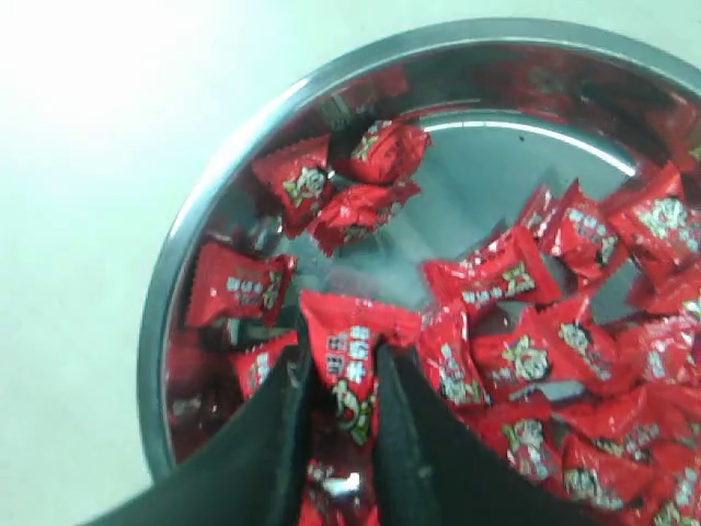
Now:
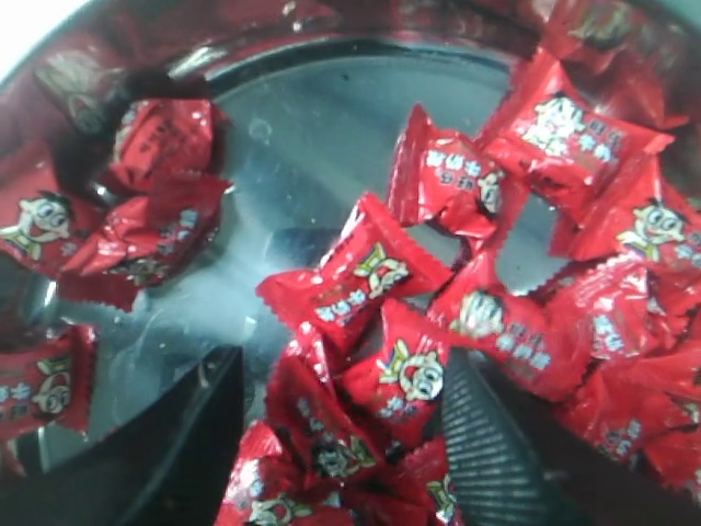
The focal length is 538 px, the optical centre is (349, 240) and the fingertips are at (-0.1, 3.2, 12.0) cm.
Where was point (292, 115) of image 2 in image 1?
[475, 155]
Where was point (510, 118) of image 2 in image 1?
[634, 203]
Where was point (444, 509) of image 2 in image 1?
[512, 444]
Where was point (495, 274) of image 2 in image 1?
[590, 306]
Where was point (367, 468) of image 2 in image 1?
[475, 403]
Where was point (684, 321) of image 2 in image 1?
out of view
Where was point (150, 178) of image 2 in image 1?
[389, 176]
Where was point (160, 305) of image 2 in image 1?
[346, 257]
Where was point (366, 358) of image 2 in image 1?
[490, 335]
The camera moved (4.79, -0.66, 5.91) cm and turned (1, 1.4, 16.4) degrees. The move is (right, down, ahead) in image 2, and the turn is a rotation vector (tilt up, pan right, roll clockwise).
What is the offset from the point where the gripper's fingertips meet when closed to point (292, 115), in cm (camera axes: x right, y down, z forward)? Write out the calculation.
Match in image 1: (475, 155)
Lens distortion: small
With the camera's turn undone = (475, 155) rotated by (-1, -1.4, -16.4) degrees = (434, 135)
Parallax in x = 434 - 292 = 142 px
Pixels from centre = 434 - 349 = 85 px
Depth = (focal length · move right - pixels from centre · move ahead) / parallax = (538 · 4.79 - 85 · 5.91) / 142 = (2577.02 - 502.35) / 142 = 2074.67 / 142 = 14.6 cm
Right of the camera = (x - centre x) · depth / focal length = (292 - 349) · 14.6 / 538 = -1.5 cm
Down from the camera = (y - centre y) · depth / focal length = (115 - 240) · 14.6 / 538 = -3.4 cm
Offset = (right, down, depth) - fingertips = (-1.5, -3.4, 14.6) - (-0.1, 3.2, 12.0) = (-1.4, -6.6, 2.6) cm
Between the fingers? no
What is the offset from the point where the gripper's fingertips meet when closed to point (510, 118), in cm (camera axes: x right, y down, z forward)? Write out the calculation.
Match in image 1: (634, 203)
Lens distortion: small
With the camera's turn undone = (634, 203) rotated by (-1, -1.4, -16.4) degrees = (597, 137)
Parallax in x = 597 - 510 = 87 px
Pixels from centre = 597 - 349 = 248 px
Depth = (focal length · move right - pixels from centre · move ahead) / parallax = (538 · 4.79 - 248 · 5.91) / 87 = (2577.02 - 1465.68) / 87 = 1111.34 / 87 = 12.8 cm
Right of the camera = (x - centre x) · depth / focal length = (510 - 349) · 12.8 / 538 = 3.8 cm
Down from the camera = (y - centre y) · depth / focal length = (118 - 240) · 12.8 / 538 = -2.9 cm
Offset = (right, down, depth) - fingertips = (3.8, -2.9, 12.8) - (-0.1, 3.2, 12.0) = (3.9, -6.1, 0.8) cm
Between the fingers? no
